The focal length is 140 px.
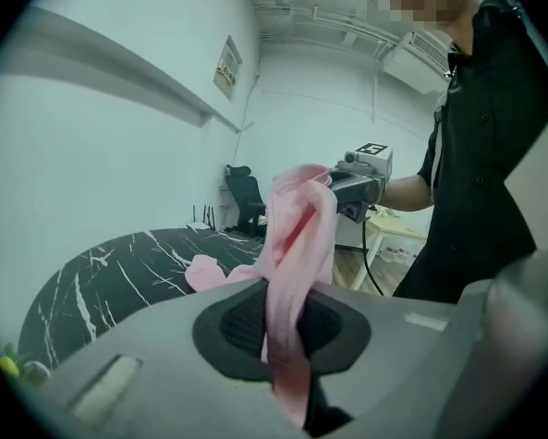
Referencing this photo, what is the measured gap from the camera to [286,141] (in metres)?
1.670

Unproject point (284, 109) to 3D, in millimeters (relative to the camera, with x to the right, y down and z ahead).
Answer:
(137, -1462, 1541)

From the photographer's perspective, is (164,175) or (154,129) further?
(164,175)

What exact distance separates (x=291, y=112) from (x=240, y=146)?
0.831 meters

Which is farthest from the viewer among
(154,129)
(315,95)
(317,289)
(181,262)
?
(315,95)

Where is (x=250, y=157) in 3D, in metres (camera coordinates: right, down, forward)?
(-0.312, -0.830, 1.751)

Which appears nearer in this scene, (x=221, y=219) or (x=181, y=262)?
(x=181, y=262)

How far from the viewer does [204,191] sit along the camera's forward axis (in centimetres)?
132.8

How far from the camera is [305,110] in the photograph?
152.4 centimetres

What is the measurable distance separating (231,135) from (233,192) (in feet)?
2.390

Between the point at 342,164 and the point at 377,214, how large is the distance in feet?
5.495

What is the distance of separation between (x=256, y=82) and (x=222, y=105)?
0.965 meters

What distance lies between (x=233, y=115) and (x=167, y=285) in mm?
1678

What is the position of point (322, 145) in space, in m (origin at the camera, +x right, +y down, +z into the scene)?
(0.640, -0.973, 1.646)

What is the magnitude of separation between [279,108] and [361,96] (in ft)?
4.043

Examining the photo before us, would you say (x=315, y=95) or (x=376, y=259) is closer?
(x=315, y=95)

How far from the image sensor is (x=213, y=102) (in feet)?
2.884

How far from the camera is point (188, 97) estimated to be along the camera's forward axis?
0.691 metres

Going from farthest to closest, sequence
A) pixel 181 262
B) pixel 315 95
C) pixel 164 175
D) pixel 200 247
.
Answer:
pixel 315 95 → pixel 164 175 → pixel 200 247 → pixel 181 262

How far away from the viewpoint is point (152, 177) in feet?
2.402

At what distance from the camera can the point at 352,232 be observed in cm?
204.0

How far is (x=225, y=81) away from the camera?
95.3 cm

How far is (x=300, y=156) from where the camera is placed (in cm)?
171.6
